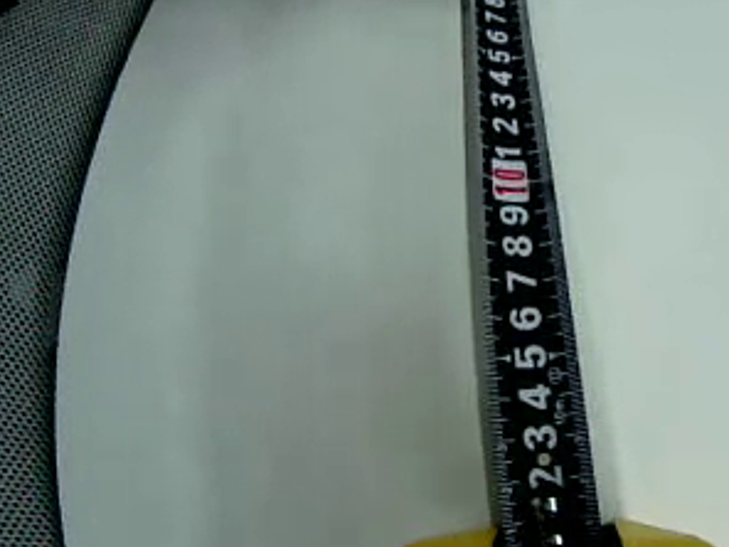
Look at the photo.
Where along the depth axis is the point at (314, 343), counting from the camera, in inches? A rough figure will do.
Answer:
about 6 inches
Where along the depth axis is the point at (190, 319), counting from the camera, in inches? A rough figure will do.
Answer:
about 7 inches
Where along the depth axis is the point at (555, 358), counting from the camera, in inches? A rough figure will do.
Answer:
about 5 inches
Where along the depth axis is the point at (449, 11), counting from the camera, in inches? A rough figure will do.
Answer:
about 7 inches
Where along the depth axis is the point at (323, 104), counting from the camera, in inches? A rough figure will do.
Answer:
about 7 inches
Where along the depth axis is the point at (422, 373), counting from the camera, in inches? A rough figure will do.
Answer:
about 6 inches
